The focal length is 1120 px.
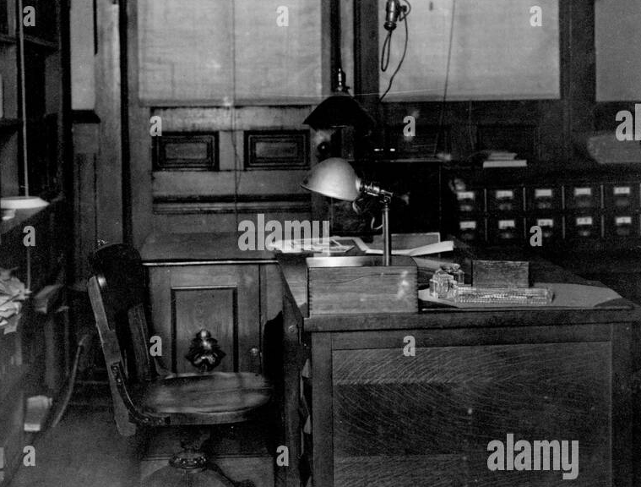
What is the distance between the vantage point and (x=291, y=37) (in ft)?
17.1

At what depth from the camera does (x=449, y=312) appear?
105 inches

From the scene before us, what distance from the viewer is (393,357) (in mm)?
2657

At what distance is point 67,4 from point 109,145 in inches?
26.1

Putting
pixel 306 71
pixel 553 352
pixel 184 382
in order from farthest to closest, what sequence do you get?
pixel 306 71 > pixel 184 382 > pixel 553 352

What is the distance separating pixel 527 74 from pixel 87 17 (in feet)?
6.76

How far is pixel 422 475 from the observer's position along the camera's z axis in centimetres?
266

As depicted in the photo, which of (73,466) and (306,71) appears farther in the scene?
(306,71)

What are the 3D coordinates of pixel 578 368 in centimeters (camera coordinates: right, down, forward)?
(62, 30, 270)

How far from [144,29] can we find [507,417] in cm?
312

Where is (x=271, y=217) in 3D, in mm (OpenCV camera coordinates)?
(-231, -121, 5278)

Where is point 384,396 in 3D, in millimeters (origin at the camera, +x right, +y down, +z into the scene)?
(152, 362, 2653)

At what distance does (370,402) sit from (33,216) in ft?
6.12

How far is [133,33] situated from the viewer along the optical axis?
5169 millimetres

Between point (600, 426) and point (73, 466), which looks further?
point (73, 466)

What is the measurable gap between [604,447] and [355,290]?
720mm

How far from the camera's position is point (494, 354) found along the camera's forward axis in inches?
105

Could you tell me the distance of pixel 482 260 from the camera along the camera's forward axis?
2.85 m

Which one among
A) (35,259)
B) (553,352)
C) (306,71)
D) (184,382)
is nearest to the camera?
(553,352)

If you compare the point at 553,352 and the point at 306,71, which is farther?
the point at 306,71

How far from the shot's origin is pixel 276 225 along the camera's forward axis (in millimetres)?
5235

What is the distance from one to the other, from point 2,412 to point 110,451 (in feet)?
1.77

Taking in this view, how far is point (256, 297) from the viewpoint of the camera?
13.2 ft
